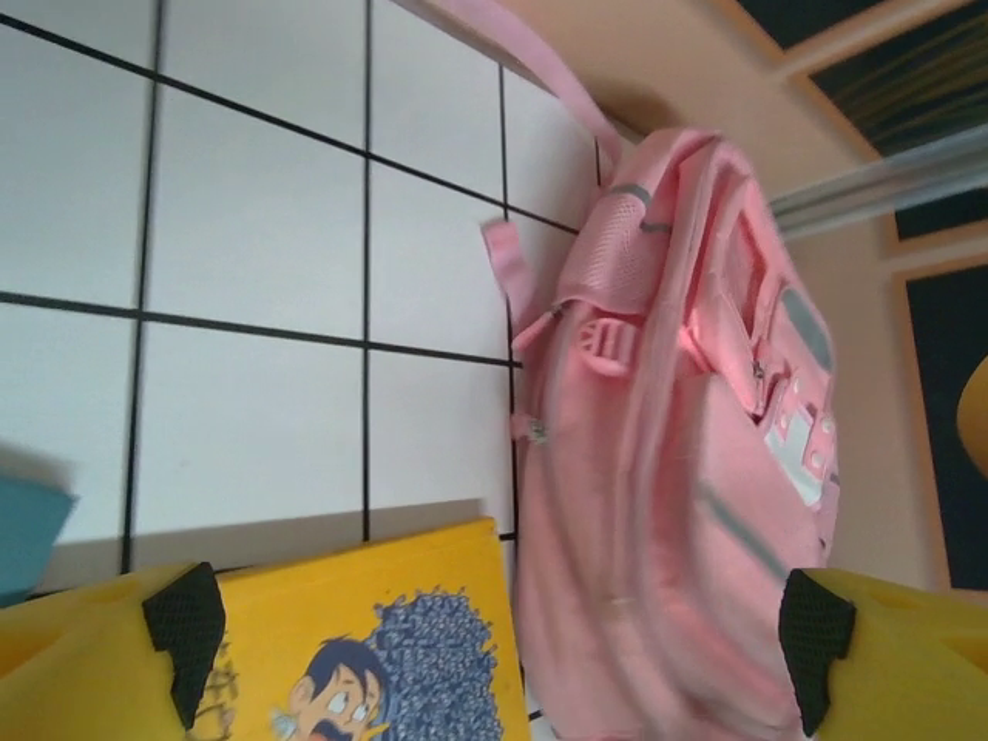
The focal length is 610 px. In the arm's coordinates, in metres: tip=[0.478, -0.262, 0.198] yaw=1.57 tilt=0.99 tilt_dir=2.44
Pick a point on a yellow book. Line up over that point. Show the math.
Yellow book: at (382, 641)
Where the gripper would land: (142, 548)
Error right in the image ~ 0.094 m
Error up in the image ~ -0.040 m
Image right, in the arm's axes = (cos(yaw), sin(yaw)) = (cos(1.57), sin(1.57)) = (0.001, 1.000)
Image up, in the arm's axes = (-sin(yaw), cos(yaw)) = (-1.000, 0.001)
Move = error right * image right + error up * image up = 0.094 * (0.001, 1.000) + (-0.040) * (-1.000, 0.001) = (0.040, 0.094) m
Target = tip + move = (0.478, -0.262) + (0.040, 0.094) = (0.518, -0.168) m
Length of the move = sqrt(0.040**2 + 0.094**2) = 0.102 m
Already lined up (within 0.02 m)? 0.102 >= 0.02, so no
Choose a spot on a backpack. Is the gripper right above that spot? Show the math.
Backpack: at (673, 428)
Where the gripper would land: (142, 548)
Error right in the image ~ 0.241 m
Error up in the image ~ 0.061 m
Image right, in the arm's axes = (cos(yaw), sin(yaw)) = (cos(1.57), sin(1.57)) = (0.001, 1.000)
Image up, in the arm's axes = (-sin(yaw), cos(yaw)) = (-1.000, 0.001)
Move = error right * image right + error up * image up = 0.241 * (0.001, 1.000) + 0.061 * (-1.000, 0.001) = (-0.061, 0.241) m
Target = tip + move = (0.478, -0.262) + (-0.061, 0.241) = (0.417, -0.021) m
Length of the move = sqrt((-0.061)**2 + 0.241**2) = 0.249 m
Lined up (within 0.02 m)? 0.249 >= 0.02, so no
